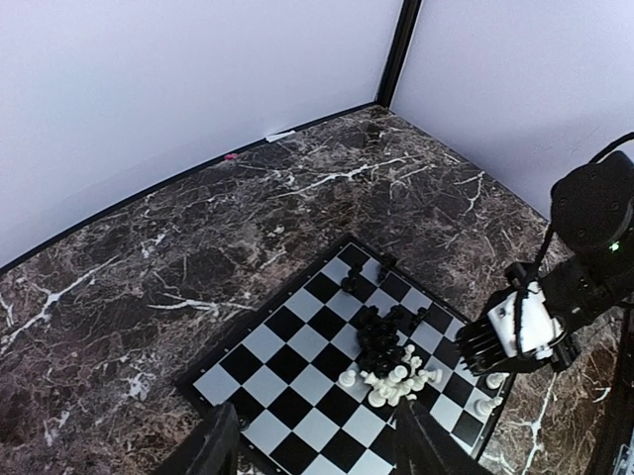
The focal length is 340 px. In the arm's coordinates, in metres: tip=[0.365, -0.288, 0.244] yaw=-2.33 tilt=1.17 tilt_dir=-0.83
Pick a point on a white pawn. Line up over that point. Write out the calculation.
White pawn: at (485, 406)
Where the gripper would land: (276, 467)
Gap right in the image ≈ 0.218 m
Gap up in the image ≈ 0.049 m
Image right, in the arm's axes = (cos(yaw), sin(yaw)) = (cos(-2.33), sin(-2.33)) = (-0.688, -0.725)
Image up, in the arm's axes = (-sin(yaw), cos(yaw)) = (0.725, -0.688)
Move = gap right × image right + gap up × image up = 0.218 × (-0.688, -0.725) + 0.049 × (0.725, -0.688) = (-0.114, -0.192) m
Target = tip + move = (0.365, -0.288) + (-0.114, -0.192) = (0.251, -0.480) m
Length of the move = √((-0.114)² + (-0.192)²) = 0.223 m
Lined up to begin with (within 0.02 m)? 0.223 ≥ 0.02, so no
